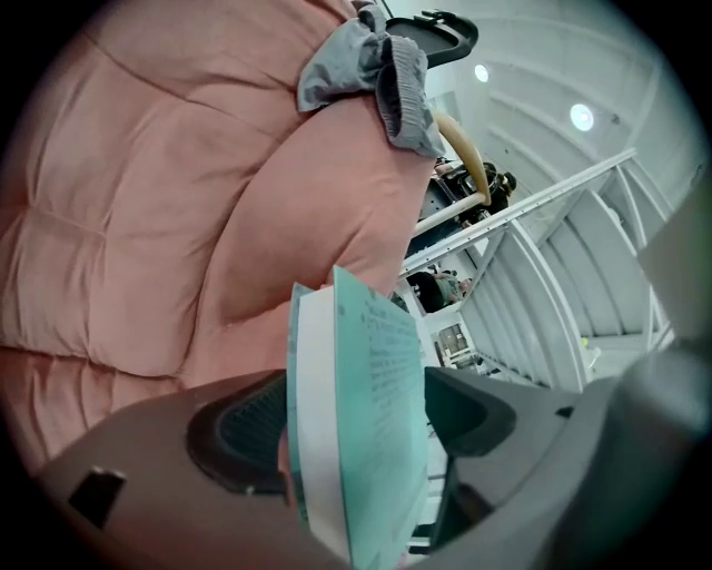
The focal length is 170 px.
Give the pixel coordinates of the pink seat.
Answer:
(146, 200)

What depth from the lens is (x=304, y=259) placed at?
0.465ft

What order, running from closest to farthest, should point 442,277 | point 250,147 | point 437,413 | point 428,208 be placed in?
point 437,413
point 250,147
point 428,208
point 442,277

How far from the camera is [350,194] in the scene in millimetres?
142

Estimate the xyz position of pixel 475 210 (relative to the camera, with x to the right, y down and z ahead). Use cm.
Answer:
(85.6, -54.6, 101.5)

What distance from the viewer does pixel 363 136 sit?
14.2cm

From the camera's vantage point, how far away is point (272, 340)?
14.1 cm

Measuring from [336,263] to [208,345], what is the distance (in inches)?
6.81

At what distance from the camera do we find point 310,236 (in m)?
0.140

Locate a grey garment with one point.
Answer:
(373, 62)

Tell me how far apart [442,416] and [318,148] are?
23.2 cm

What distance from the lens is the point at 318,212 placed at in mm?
139

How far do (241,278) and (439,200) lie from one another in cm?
134.9

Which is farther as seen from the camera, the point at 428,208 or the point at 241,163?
the point at 428,208

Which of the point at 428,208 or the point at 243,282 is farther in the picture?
the point at 428,208

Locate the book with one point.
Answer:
[373,423]

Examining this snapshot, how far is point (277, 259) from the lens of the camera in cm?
13.9

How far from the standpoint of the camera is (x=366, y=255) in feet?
0.501

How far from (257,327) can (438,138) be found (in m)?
0.317

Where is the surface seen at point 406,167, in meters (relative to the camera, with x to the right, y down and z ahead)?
(0.054, -0.132, 0.160)
